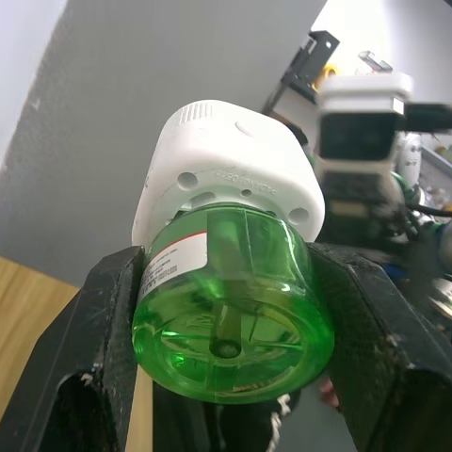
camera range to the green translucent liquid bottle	7.7 centimetres
